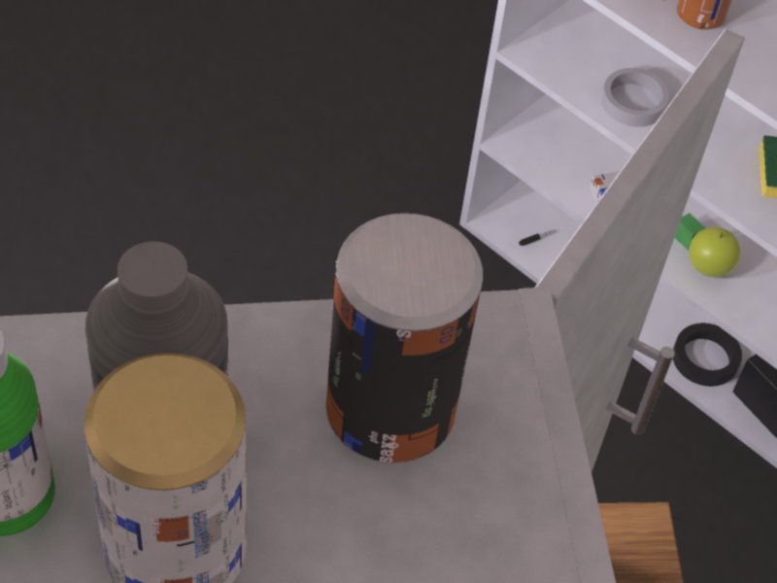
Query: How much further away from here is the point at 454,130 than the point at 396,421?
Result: 78.9 inches.
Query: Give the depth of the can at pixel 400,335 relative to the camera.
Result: 26.6 inches.
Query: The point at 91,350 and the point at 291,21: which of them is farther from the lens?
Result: The point at 291,21.
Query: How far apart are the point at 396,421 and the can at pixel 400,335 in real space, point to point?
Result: 2.8 inches.
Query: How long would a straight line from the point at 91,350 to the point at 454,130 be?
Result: 82.3 inches.
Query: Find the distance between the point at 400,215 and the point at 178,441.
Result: 6.1 inches.
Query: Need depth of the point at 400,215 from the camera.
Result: 27.8 inches.
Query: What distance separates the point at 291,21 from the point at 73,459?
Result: 86.4 inches.
